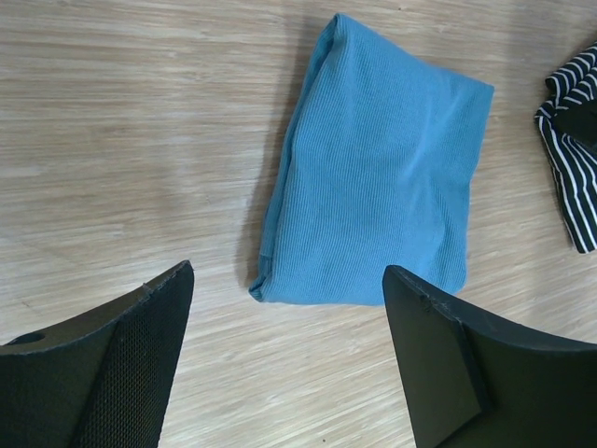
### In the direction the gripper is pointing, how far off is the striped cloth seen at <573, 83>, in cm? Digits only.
23.5

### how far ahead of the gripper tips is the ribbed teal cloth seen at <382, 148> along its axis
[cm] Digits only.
10.6

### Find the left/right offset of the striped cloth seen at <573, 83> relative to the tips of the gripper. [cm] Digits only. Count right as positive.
26.1

